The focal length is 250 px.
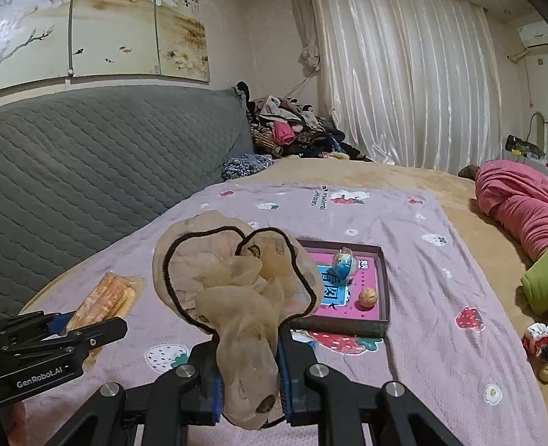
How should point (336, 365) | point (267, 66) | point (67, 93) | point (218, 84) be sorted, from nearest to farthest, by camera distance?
point (336, 365) < point (67, 93) < point (218, 84) < point (267, 66)

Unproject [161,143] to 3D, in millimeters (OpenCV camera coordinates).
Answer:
(-481, -364, 987)

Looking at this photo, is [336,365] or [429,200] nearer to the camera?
[336,365]

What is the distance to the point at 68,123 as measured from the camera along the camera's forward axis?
0.560 metres

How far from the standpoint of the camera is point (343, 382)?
0.065m

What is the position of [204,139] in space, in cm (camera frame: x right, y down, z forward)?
(-36.7, -46.5, 128.7)

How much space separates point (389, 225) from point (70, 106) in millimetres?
1064

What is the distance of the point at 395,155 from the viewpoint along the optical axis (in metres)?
2.297

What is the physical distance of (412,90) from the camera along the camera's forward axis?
2065 millimetres

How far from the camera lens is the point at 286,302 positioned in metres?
0.105

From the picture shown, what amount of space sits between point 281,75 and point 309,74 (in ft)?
1.014

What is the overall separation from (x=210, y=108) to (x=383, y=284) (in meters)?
1.393

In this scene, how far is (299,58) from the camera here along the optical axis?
7.822ft

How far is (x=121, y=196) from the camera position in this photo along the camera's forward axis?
0.775m

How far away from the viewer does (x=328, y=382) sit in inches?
2.56

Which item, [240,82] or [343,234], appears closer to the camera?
[343,234]

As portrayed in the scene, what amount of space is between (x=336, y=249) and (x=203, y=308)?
19.43 inches

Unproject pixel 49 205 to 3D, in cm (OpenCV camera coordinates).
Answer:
(-63.6, -8.0, 50.4)

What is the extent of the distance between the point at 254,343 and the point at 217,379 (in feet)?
0.059

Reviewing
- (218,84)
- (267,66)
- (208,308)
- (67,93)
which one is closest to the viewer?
(208,308)

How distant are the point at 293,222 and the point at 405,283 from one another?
0.357 m

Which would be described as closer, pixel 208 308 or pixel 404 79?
pixel 208 308

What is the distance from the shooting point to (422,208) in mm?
768
